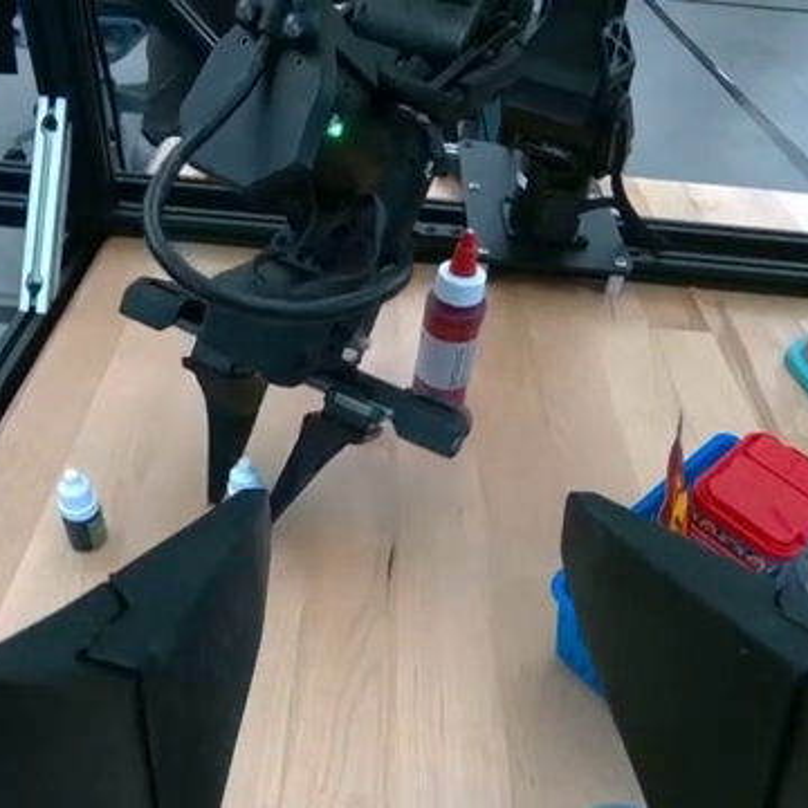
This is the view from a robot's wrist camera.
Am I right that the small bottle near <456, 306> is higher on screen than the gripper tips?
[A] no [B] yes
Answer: [B] yes
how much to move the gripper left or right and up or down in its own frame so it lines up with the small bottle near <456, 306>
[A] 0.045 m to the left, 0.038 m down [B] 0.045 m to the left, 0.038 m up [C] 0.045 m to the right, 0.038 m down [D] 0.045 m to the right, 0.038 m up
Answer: [C] 0.045 m to the right, 0.038 m down
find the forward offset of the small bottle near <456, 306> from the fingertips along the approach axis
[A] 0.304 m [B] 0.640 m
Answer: [A] 0.304 m
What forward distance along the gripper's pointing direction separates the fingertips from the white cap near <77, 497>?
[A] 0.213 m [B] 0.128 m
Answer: [A] 0.213 m
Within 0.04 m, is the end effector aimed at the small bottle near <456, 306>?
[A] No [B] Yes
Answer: [A] No
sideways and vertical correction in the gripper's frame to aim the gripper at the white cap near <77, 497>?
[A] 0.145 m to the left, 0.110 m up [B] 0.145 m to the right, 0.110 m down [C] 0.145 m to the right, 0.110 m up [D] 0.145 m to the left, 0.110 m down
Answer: [D] 0.145 m to the left, 0.110 m down
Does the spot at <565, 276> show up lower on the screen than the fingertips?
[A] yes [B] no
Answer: [B] no
